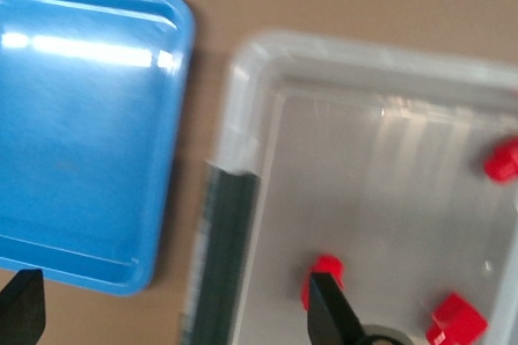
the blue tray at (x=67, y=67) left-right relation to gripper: left
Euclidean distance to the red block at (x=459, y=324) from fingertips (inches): 16.3
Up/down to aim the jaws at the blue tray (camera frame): up
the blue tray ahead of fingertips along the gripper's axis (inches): 13.7
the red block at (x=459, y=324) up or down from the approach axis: down
